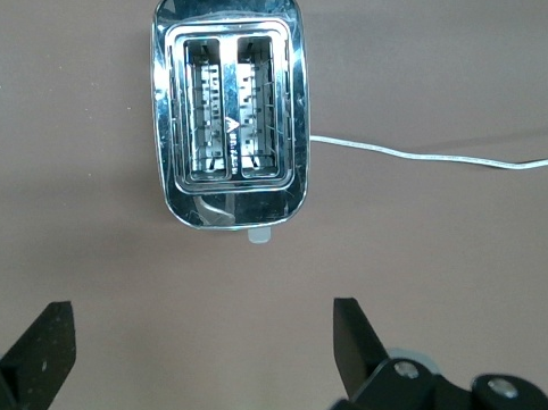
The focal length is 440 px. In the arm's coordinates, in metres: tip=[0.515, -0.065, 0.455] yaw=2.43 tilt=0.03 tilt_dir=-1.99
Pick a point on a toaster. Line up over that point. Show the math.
Toaster: pixel (229, 103)
Going straight down, the gripper lands at: (222, 181)
Gap right in the picture ≈ 0.008 m
Gap up in the picture ≈ 0.077 m
Picture right, in the arm's axes = (cos(yaw), sin(yaw)) = (cos(2.43), sin(2.43)) = (-0.757, 0.653)
Picture up, in the arm's axes = (-sin(yaw), cos(yaw)) = (-0.653, -0.757)
Move = gap right × picture right + gap up × picture up = 0.008 × (-0.757, 0.653) + 0.077 × (-0.653, -0.757) = (-0.056, -0.053) m
New position = tip + move = (0.515, -0.065) + (-0.056, -0.053) = (0.459, -0.118) m
Length of the move = √((-0.056)² + (-0.053)²) = 0.077 m
Lined up before moving (within 0.02 m)? 0.077 ≥ 0.02, so no
